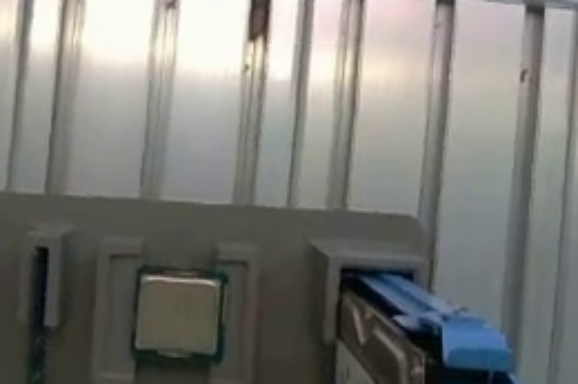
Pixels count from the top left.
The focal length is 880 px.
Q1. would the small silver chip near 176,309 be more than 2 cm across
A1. Yes.

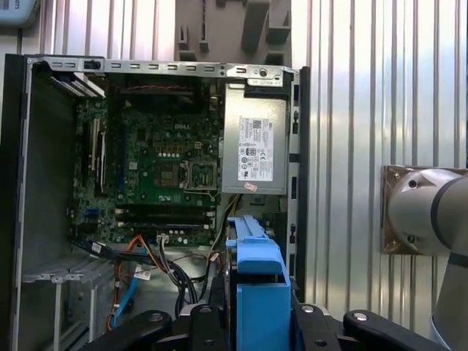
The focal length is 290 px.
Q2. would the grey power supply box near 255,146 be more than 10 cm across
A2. No.

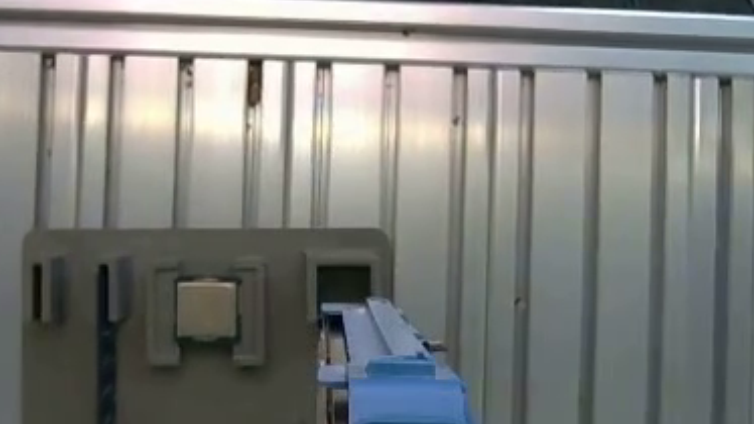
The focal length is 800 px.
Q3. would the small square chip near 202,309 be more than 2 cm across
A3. Yes.

